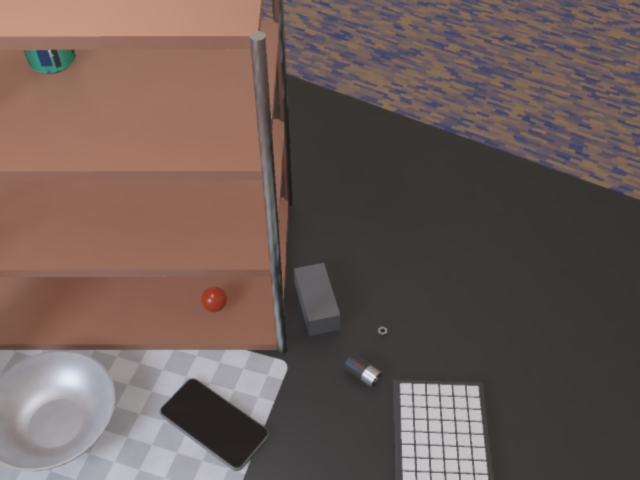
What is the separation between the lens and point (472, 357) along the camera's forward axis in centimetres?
112.4

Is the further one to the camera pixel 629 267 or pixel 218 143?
pixel 629 267

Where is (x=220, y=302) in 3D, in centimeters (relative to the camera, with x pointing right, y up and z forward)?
(-15.1, -9.5, 113.7)

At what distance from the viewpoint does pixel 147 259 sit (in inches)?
39.39

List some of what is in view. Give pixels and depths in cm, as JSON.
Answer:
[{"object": "bowl", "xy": [53, 409], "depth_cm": 106.4}, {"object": "ball", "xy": [214, 299], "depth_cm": 113.3}]

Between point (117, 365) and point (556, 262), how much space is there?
28.41 inches

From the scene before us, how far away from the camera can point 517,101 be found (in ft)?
8.402

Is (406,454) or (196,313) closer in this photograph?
(406,454)

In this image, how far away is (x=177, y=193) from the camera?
1.082m

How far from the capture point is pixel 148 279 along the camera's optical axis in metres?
1.205

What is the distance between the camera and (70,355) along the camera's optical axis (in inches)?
42.38

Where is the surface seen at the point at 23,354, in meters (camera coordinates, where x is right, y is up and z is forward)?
(-0.447, -0.173, 1.130)

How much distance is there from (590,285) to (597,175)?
3.986ft

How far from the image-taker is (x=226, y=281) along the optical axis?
120.1cm

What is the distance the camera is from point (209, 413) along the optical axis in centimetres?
105.4

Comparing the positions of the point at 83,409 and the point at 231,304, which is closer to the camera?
the point at 83,409

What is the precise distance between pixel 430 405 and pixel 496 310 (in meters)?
0.215

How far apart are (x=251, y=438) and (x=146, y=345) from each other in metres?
0.223
